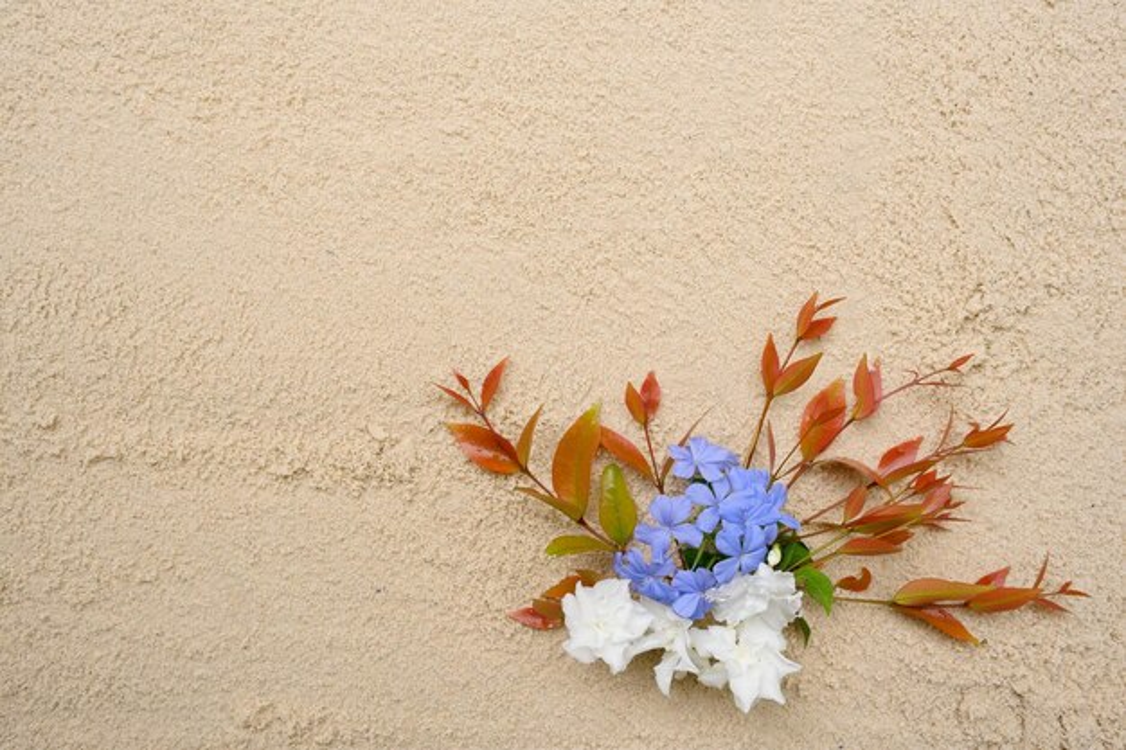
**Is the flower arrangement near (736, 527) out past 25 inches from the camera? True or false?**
True.

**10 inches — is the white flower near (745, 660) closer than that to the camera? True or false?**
False.

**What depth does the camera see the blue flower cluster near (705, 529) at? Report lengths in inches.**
31.5 inches.

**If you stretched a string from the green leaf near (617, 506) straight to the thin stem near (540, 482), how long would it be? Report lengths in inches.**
1.9 inches.

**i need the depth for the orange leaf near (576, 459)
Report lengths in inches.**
32.6 inches.

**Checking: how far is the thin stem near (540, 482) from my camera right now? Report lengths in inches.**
33.2 inches.

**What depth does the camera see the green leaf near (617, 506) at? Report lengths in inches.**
32.3 inches.

